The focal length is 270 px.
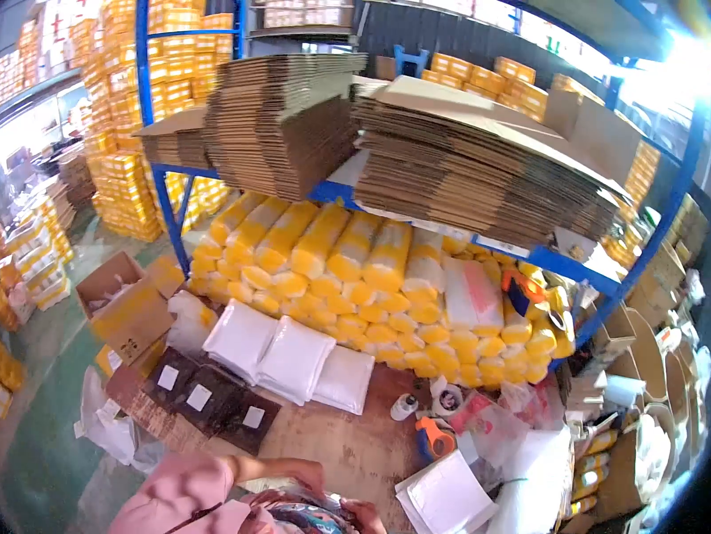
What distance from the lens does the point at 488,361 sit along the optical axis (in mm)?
729

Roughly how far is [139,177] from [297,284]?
2.012 metres

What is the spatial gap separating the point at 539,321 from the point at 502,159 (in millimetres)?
542

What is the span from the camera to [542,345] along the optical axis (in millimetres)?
631

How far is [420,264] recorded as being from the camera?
0.669m

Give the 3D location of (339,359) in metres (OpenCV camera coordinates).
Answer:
(-0.047, 0.293, 0.832)

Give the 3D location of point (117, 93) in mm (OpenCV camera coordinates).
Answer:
(-3573, -2699, 2326)

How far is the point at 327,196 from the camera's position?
1.862 feet

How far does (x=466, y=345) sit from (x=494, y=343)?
3.36 inches

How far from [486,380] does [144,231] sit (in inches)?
106.68

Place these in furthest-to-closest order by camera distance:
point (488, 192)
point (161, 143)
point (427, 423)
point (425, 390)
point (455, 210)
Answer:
point (425, 390) > point (427, 423) > point (161, 143) > point (455, 210) > point (488, 192)

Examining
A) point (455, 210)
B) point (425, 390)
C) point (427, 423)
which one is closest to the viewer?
point (455, 210)

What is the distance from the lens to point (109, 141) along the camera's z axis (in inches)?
57.65

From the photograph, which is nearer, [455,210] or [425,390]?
[455,210]

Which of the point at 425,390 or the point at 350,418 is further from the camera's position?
the point at 425,390

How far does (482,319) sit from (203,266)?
0.868m

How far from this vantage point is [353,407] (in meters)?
0.756

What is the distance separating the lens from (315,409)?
0.758 metres

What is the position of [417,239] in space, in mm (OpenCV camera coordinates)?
(164, -71, 713)

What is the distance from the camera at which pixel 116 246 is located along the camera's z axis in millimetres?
2098

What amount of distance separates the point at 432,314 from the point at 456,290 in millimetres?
99

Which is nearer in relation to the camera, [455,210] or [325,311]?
[455,210]

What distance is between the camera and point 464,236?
543 millimetres
